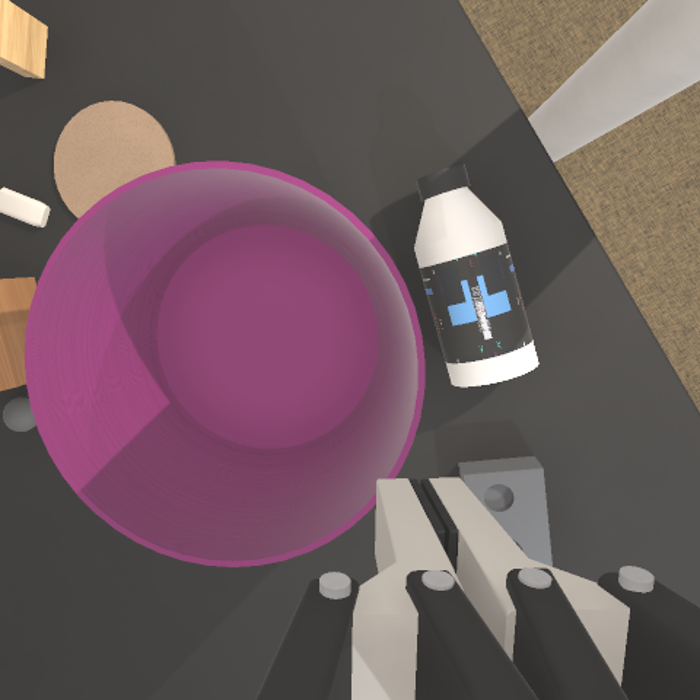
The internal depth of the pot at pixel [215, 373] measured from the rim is 12.8cm.
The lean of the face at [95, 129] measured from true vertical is 90°.
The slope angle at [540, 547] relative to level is 0°.
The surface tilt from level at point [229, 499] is 82°.
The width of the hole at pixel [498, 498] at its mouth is 1.9cm.
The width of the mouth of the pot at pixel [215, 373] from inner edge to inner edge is 19.5cm.
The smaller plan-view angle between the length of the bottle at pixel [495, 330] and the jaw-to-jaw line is 74°.
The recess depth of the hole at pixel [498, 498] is 0.6cm.
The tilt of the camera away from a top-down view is 9°.
